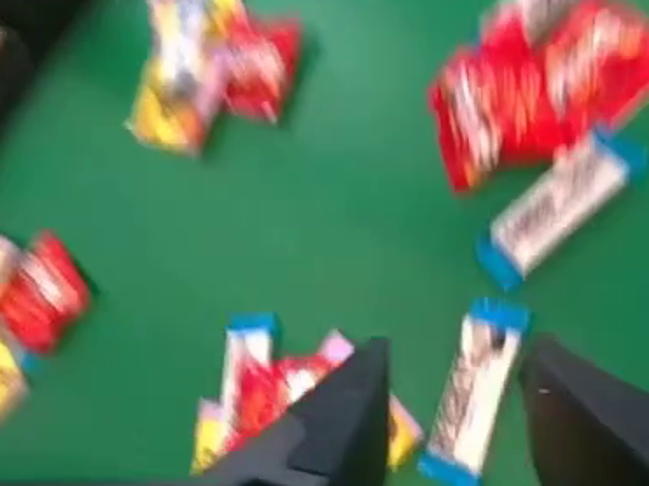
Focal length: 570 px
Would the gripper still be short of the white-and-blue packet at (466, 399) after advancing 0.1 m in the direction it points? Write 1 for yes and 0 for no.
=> 1
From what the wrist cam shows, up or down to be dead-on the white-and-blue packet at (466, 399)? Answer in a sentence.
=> In the camera picture, the jaws need to travel toward the white-and-blue packet at (466, 399) by going down.
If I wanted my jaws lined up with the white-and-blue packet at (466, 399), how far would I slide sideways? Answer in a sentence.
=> Compared with the fingertips, the white-and-blue packet at (466, 399) sits off to the side by 0.019 m right.
